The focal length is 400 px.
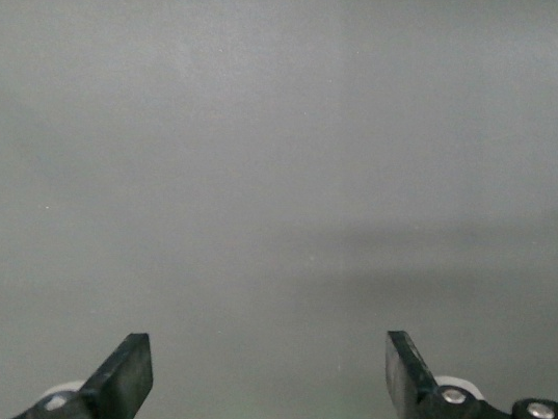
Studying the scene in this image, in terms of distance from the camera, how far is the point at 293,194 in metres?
0.570

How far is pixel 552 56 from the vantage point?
0.516m

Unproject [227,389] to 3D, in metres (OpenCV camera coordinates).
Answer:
(-0.082, 0.284, 0.639)

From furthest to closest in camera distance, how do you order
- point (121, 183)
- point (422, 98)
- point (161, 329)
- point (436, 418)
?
point (161, 329), point (121, 183), point (422, 98), point (436, 418)

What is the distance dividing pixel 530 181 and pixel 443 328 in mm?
248

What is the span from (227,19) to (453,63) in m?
0.306

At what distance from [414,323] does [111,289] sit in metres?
0.458

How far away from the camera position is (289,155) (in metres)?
0.560

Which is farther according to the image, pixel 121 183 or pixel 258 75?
pixel 121 183

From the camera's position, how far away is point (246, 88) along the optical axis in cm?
54.4

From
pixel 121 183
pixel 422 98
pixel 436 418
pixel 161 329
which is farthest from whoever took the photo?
pixel 161 329

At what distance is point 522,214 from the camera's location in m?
0.560

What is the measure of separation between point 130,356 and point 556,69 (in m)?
0.616

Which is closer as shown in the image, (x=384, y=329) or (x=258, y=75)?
(x=258, y=75)

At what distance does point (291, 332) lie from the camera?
61.3 centimetres

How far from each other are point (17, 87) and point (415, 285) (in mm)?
625

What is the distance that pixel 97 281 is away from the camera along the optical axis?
0.611m

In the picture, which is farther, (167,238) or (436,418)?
(167,238)

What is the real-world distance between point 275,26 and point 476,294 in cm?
47.7

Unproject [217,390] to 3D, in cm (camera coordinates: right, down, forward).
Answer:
(-9.7, 28.6, 64.0)

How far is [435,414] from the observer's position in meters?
0.097

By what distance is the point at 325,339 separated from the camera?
0.613m

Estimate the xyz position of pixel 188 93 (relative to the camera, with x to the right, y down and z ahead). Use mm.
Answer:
(-122, -158, 549)
